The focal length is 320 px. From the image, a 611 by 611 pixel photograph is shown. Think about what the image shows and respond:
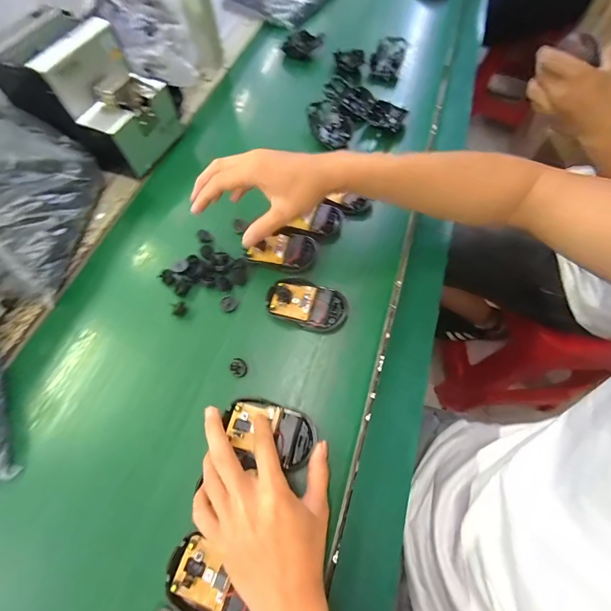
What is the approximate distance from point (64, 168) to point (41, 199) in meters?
0.054

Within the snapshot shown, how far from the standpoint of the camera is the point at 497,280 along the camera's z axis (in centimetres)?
60.5

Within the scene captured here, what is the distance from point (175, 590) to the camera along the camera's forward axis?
0.858ft

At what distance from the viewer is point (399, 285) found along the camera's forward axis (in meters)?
0.405

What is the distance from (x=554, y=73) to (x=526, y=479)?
0.488m

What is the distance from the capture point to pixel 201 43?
570mm

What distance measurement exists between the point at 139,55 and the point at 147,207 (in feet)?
0.970

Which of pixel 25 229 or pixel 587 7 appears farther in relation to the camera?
pixel 587 7

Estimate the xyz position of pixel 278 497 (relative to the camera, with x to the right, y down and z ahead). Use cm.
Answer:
(-2.1, 15.2, 25.0)

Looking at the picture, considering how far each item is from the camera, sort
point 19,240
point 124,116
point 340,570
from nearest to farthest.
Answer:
point 340,570, point 19,240, point 124,116

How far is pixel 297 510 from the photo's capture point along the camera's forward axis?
0.822ft

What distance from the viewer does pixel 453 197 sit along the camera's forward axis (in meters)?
0.335

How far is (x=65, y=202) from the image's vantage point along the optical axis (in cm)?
41.4

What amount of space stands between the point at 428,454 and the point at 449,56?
74.1cm

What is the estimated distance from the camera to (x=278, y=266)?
1.343ft

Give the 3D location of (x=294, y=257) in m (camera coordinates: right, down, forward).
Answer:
(-0.013, -0.061, 0.400)

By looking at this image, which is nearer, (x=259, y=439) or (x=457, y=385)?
(x=259, y=439)

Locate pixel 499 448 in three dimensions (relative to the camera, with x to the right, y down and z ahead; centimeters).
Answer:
(22.3, 16.5, 36.4)

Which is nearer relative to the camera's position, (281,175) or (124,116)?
(281,175)

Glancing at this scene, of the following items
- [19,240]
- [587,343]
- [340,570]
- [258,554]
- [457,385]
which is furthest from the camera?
[457,385]

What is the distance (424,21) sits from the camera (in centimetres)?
75.5

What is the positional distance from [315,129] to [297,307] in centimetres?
30.4

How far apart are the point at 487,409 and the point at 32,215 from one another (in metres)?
1.247
